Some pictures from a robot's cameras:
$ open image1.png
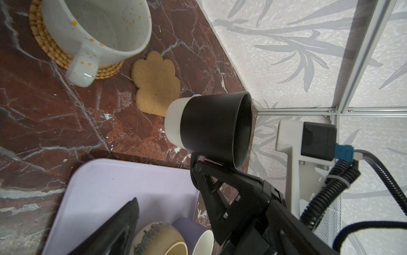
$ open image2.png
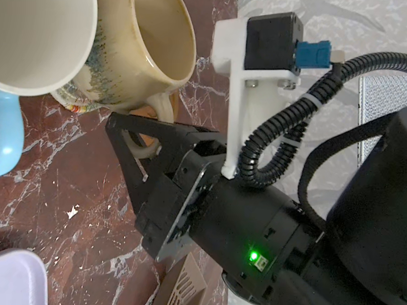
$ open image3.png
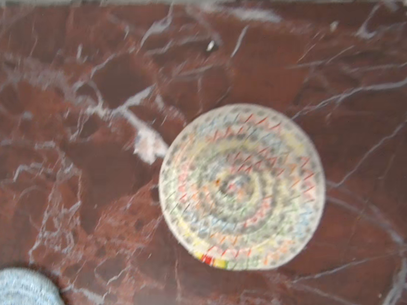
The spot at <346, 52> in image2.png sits 24.7 inches from the camera.
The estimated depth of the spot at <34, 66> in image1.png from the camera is 6.8 inches.
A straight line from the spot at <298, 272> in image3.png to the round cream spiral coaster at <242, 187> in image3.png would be 2.5 inches long.
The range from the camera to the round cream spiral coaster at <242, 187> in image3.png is 6.7 inches.
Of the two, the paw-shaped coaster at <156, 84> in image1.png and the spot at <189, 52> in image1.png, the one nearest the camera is the paw-shaped coaster at <156, 84> in image1.png.
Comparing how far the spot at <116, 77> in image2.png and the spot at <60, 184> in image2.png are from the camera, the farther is the spot at <60, 184> in image2.png.
